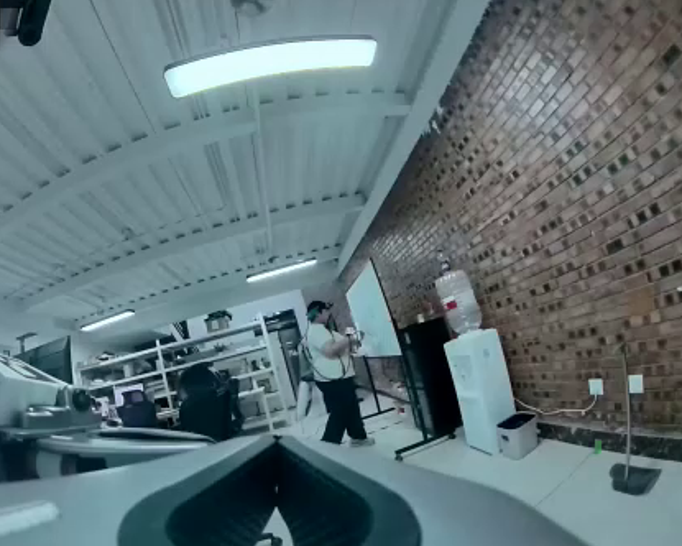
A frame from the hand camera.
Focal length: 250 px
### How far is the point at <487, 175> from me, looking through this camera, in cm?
160.1 cm.

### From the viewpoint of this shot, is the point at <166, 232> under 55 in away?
no

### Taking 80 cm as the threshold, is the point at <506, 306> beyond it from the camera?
yes

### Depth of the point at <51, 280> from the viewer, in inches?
I'd estimate 79.4 in.

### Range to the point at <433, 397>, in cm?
Approximately 203.9 cm.

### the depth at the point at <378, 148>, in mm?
Approximately 2699 mm.

